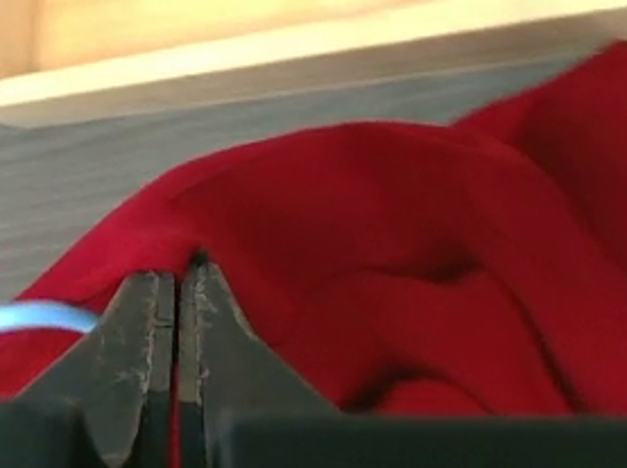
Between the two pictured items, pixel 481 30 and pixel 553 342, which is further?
pixel 481 30

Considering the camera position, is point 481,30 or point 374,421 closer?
point 374,421

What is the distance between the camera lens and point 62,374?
92mm

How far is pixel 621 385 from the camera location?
30.7cm

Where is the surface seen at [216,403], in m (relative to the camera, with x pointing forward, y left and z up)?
(0.087, 0.010, -0.016)

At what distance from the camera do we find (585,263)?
0.32 metres

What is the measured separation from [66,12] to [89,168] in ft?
0.34

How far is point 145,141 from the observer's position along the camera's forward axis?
1.606ft

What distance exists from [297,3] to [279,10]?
1.1 centimetres

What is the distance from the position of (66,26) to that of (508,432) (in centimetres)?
53.4

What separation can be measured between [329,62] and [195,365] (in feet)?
1.03

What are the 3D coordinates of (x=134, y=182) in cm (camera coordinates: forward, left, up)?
(49.1, 10.1, 2.9)

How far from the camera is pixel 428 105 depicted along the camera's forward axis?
410 millimetres

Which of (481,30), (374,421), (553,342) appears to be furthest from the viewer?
(481,30)

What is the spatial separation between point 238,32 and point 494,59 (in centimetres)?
14.2

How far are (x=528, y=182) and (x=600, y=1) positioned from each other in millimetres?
74

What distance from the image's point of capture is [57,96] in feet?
1.52

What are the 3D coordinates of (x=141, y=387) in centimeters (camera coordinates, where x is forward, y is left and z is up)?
(9.0, 1.8, -1.6)

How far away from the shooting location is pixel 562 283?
1.022 ft

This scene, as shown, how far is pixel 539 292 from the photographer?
1.012 ft

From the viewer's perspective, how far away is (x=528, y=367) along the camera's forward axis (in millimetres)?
305

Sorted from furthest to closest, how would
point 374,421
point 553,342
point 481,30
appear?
point 481,30 > point 553,342 > point 374,421
